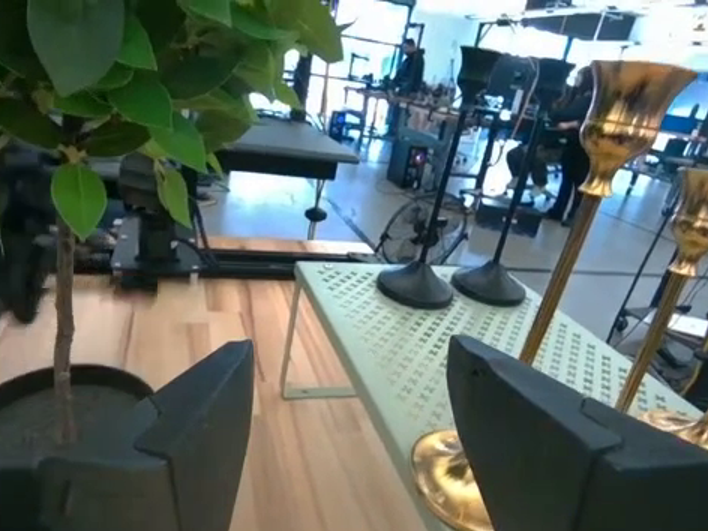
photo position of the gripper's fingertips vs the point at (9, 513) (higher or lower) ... higher
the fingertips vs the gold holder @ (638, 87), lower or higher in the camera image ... lower
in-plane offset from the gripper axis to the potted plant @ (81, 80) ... left by 78 mm / up by 59 mm
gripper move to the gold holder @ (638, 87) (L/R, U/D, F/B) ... right by 97 mm / up by 57 mm / forward by 75 mm
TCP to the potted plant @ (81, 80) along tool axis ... 58 mm
